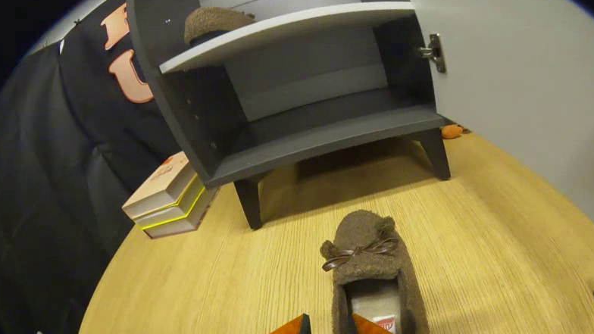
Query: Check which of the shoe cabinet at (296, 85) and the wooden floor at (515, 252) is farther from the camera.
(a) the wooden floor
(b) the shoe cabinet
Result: b
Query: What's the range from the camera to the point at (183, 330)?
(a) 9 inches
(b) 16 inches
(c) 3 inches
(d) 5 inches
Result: a
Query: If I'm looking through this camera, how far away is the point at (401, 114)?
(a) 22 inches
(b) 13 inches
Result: b
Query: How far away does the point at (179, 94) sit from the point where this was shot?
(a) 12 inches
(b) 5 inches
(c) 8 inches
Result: a
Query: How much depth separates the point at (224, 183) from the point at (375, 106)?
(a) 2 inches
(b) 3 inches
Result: b
